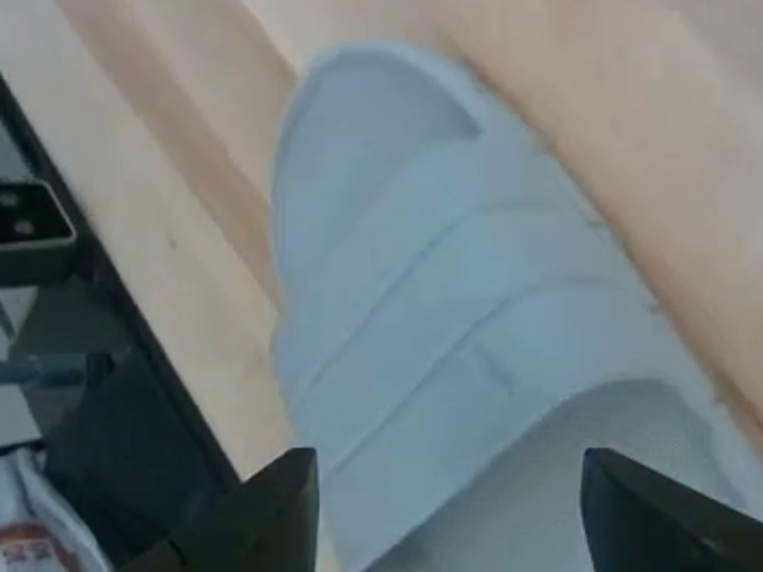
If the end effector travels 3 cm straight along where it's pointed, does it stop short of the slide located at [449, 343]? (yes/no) Yes
